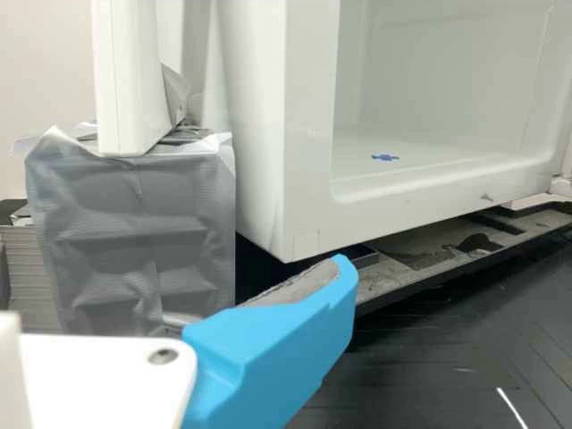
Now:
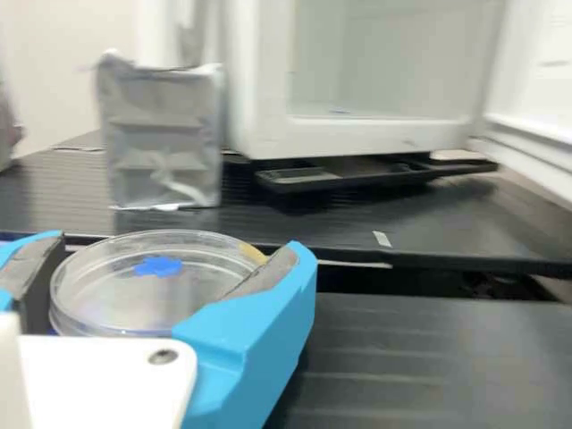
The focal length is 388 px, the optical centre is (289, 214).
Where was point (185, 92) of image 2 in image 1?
[178, 183]
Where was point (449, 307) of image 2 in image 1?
out of view
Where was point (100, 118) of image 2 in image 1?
[42, 236]
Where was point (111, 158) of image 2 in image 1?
[65, 293]
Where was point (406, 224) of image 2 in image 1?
[535, 361]
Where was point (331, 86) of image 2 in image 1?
[352, 109]
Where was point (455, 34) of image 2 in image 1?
[526, 45]
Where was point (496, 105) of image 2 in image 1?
out of view
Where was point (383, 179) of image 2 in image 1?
[471, 266]
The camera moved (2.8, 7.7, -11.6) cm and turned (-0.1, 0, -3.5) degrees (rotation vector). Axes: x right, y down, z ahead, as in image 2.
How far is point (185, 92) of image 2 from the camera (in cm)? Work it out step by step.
Same point in image 1: (178, 183)
Lens distortion: small
Corrected for the turn = (178, 183) rotated by (0.1, 0, 3.5) degrees = (180, 176)
Shift in y = 176 − 92 = 84 px
Pixels from centre = 176 − 214 = -38 px
Depth = (focal length × move down − pixels from centre × move ahead) / shift = (388 × 7.7 − (-38) × (-11.6)) / 84 = (2987.6 − 440.8) / 84 = 2546.8 / 84 = 30.3 cm
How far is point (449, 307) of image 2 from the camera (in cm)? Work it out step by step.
Same point in image 1: out of view, so can't triangulate
Depth by eye ≈ 20.1 cm
